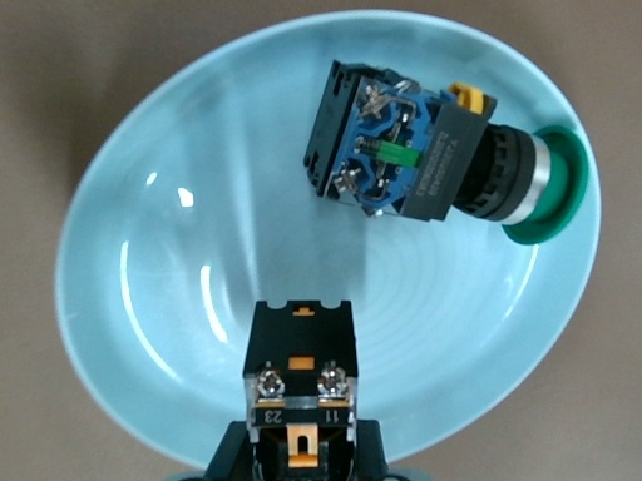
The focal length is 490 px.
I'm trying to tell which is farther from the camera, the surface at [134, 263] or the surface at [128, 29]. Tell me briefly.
It's the surface at [134, 263].
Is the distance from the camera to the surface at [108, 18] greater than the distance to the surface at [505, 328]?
No.
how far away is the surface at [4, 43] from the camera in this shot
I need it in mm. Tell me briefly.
Roughly 125 millimeters from the viewpoint.
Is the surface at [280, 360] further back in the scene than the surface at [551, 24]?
No.
